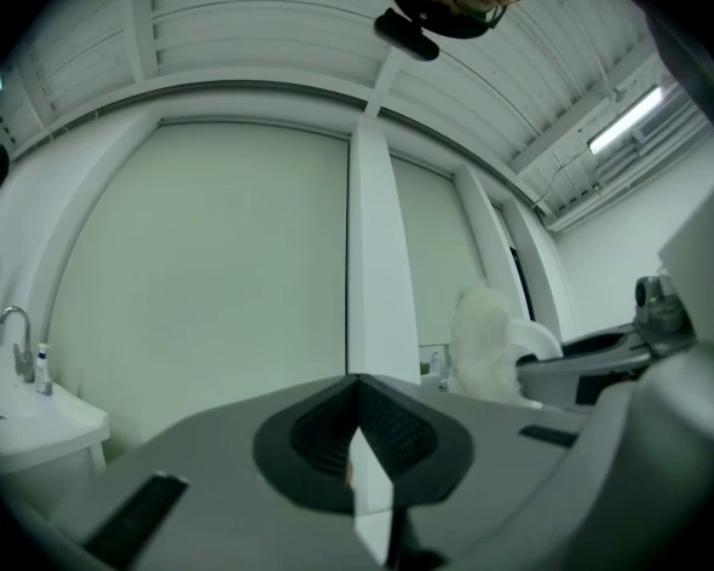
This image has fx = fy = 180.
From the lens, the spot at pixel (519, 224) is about 152.9 cm away.
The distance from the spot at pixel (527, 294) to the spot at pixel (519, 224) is 76.6 cm.
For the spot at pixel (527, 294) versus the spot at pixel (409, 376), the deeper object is the spot at pixel (527, 294).
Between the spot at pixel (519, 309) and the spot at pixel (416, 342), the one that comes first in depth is the spot at pixel (416, 342).
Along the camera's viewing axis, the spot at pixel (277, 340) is 61.2 cm out.
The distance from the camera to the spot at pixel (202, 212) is 63.4 cm.
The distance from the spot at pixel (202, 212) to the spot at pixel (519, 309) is 176.9 cm.
